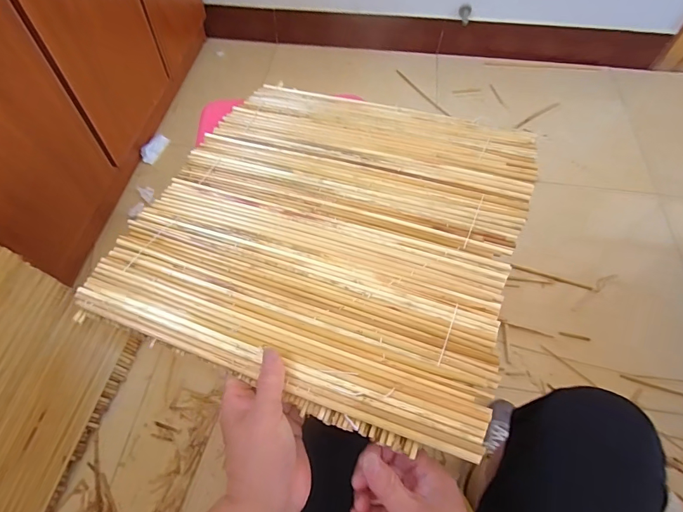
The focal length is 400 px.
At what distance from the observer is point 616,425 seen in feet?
1.267

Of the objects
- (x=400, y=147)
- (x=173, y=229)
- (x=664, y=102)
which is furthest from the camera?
(x=664, y=102)

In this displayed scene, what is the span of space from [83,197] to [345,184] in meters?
0.711

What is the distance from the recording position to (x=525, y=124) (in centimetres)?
127.2

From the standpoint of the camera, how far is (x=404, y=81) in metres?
1.415

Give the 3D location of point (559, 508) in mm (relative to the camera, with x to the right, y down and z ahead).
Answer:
(208, 242, 399)

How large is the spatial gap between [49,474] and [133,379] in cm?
20.5

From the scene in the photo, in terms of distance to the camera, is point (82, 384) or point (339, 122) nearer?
point (339, 122)

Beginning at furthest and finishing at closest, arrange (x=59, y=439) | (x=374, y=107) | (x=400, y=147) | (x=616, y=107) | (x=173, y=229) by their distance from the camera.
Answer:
(x=616, y=107) > (x=59, y=439) > (x=374, y=107) > (x=400, y=147) > (x=173, y=229)

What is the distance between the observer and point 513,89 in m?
1.374

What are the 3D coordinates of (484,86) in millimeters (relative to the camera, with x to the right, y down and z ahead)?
(476, -568, 1378)

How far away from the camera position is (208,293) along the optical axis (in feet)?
1.270

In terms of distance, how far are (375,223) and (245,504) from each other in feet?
0.940

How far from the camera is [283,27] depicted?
1425mm

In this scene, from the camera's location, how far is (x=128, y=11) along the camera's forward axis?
96.1cm

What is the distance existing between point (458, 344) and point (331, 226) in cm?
17.7

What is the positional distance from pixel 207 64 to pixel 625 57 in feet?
4.722

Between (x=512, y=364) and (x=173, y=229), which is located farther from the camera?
(x=512, y=364)

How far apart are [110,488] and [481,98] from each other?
143.7 cm

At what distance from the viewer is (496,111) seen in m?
1.311

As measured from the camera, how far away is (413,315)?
14.68 inches

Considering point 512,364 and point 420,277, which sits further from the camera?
point 512,364

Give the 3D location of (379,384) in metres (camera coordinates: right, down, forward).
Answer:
(0.031, 0.106, 0.333)
